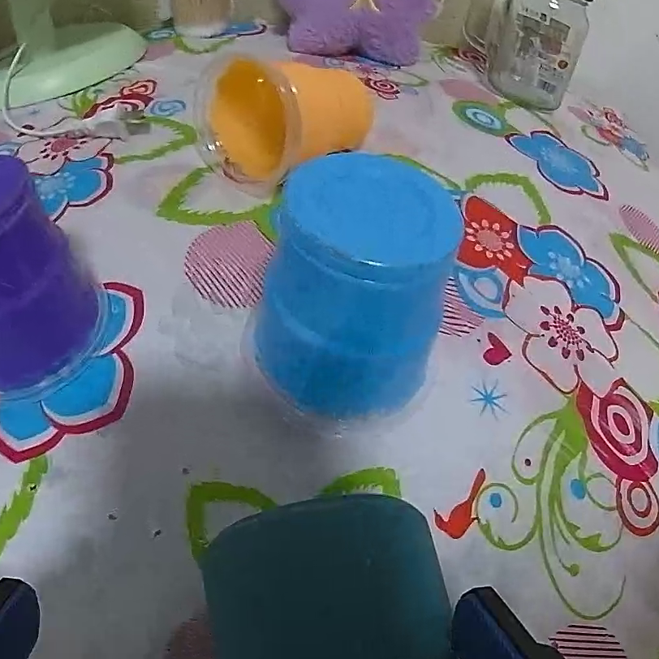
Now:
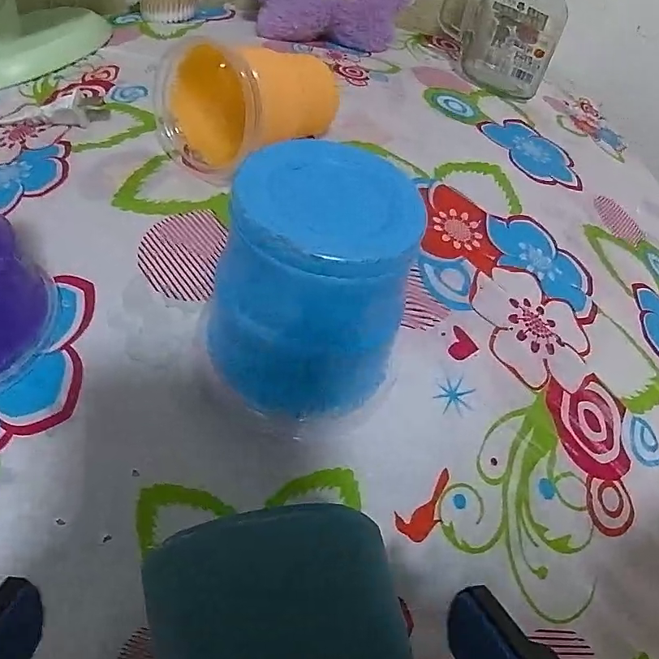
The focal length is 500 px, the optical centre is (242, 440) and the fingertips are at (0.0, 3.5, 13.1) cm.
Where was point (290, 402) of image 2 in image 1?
[334, 403]
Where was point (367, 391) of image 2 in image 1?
[407, 394]
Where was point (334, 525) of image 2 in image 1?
[382, 514]
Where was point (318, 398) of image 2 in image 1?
[361, 400]
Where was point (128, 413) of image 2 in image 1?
[178, 414]
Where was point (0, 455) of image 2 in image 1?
[52, 453]
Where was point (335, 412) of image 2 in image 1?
[377, 414]
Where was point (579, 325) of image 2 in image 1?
[607, 331]
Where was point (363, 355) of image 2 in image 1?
[403, 360]
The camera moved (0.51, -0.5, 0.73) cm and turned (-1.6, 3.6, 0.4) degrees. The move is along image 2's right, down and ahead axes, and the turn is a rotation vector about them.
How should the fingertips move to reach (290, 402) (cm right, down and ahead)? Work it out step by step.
Match in image 1: (334, 403)
Lens distortion: small
With the camera's turn undone = (334, 403) rotated by (1.6, -3.6, -0.4) degrees = (302, 389)
Parallax in y = 389 - 402 = -13 px
Pixels from centre = 389 - 440 = -51 px
Depth = (focal length * move down - pixels from centre * move ahead) / parallax = (500 * (-0.5) - (-51) * 0.73) / (-13) = (-250 - (-37.23)) / (-13) = -212.77 / (-13) = 16.4 cm
Right of the camera = (x - centre x) * depth / focal length = (290 - 242) * 16.4 / 500 = 1.6 cm
Down from the camera = (y - centre y) * depth / focal length = (402 - 440) * 16.4 / 500 = -1.2 cm
Offset = (right, down, depth) - fingertips = (1.6, -1.2, 16.4) - (0.0, 3.5, 13.1) = (1.6, -4.7, 3.3) cm
Would the fingertips close on that exact spot? no
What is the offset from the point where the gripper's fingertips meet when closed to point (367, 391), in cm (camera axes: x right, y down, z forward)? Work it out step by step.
Match in image 1: (407, 394)
Lens distortion: too large to triangulate
Depth: about 17.2 cm
Right of the camera = (x - centre x) * depth / focal length = (367 - 242) * 17.2 / 500 = 4.3 cm
Down from the camera = (y - centre y) * depth / focal length = (391 - 440) * 17.2 / 500 = -1.7 cm
Offset = (right, down, depth) - fingertips = (4.3, -1.7, 17.2) - (0.0, 3.5, 13.1) = (4.3, -5.2, 4.1) cm
Would the fingertips close on that exact spot? no
